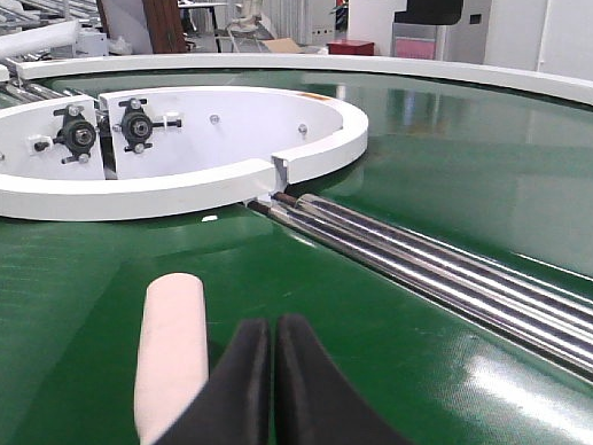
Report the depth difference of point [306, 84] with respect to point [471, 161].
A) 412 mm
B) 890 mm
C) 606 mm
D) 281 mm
C
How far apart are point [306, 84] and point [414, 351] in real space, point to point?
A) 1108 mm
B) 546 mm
A
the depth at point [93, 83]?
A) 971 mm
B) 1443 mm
B
